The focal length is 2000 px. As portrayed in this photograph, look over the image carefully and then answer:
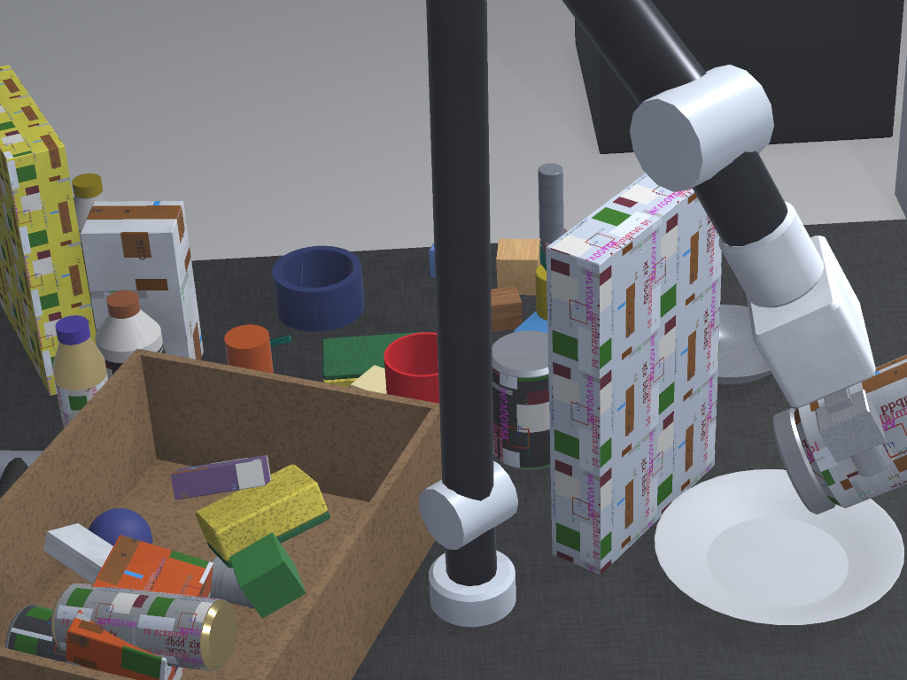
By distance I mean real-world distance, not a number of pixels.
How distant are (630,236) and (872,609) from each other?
378 mm

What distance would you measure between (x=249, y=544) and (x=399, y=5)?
8.908 feet

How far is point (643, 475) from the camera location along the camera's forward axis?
1.72m

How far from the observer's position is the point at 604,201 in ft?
11.43

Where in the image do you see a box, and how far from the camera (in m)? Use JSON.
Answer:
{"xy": [37, 229], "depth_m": 1.878}

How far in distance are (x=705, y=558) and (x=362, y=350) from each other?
17.03 inches

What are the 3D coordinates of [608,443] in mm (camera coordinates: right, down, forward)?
(128, 85, 1644)

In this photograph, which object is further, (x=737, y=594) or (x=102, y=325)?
(x=102, y=325)

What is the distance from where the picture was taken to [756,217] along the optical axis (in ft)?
3.74

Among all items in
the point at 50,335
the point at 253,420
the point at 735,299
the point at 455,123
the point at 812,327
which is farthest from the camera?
the point at 735,299

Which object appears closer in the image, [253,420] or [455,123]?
[455,123]

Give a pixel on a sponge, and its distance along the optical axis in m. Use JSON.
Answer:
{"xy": [263, 513], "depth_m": 1.659}

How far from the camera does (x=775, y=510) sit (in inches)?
69.34

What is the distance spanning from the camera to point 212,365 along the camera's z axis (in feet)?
5.87

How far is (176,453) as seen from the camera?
1858 millimetres

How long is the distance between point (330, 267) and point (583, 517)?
0.53 metres

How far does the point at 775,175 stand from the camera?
353.3 centimetres

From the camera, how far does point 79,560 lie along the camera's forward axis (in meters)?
1.60

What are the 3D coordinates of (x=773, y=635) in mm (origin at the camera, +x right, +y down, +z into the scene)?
(262, 241, 1635)
